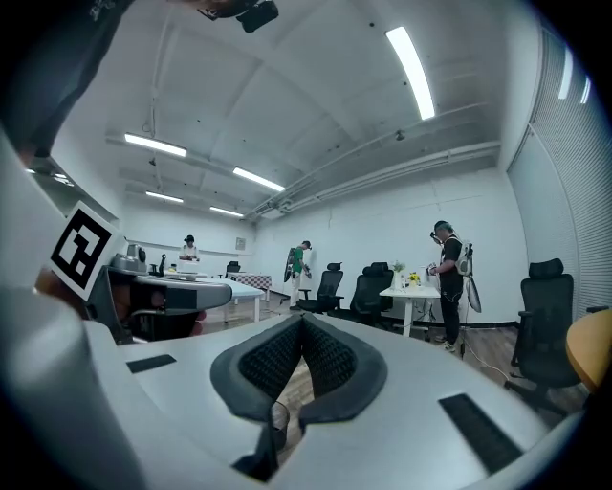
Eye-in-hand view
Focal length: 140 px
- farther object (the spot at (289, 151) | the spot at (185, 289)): The spot at (289, 151).
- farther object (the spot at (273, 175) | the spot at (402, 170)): The spot at (273, 175).
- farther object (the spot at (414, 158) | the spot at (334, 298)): The spot at (414, 158).
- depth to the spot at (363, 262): 2.83 m.
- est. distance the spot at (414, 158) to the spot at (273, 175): 3.49 m.
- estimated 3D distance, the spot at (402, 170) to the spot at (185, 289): 2.98 m.
